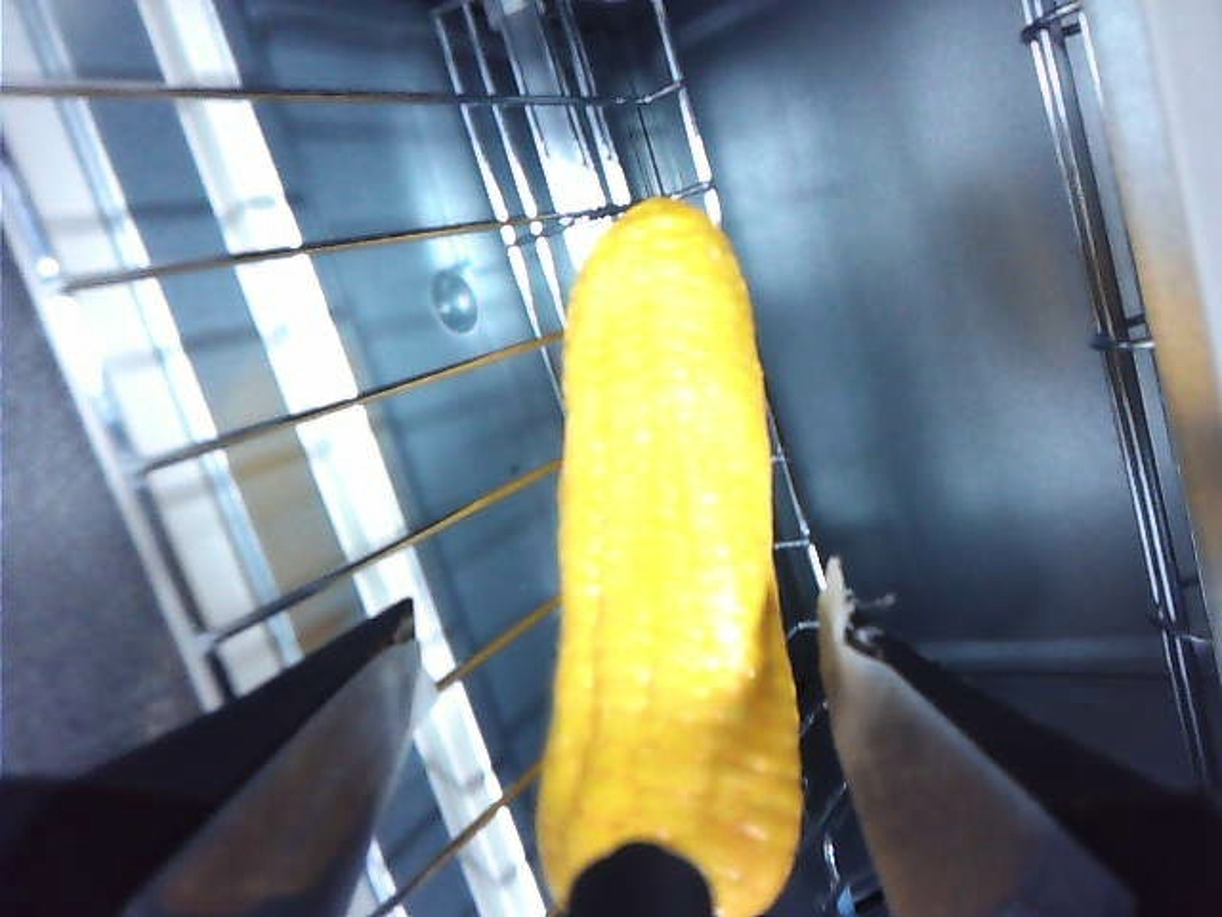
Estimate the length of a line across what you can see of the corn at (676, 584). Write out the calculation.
Real size ≈ 11.1 cm
Edge pixels: (670, 849), (685, 206)
Size in pixels = √((685 - 670)² + (849 - 206)²) = 643 px
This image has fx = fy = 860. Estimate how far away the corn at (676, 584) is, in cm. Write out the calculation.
Distance from the camera = focal length · real size / size in pixels = 860 · 11.1 / 643 = 14.8 cm
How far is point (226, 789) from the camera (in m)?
0.078
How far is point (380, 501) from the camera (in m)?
0.213
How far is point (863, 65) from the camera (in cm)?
24.0
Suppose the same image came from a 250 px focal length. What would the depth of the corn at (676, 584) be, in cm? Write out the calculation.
Distance from the camera = focal length · real size / size in pixels = 250 · 11.1 / 643 = 4.3 cm
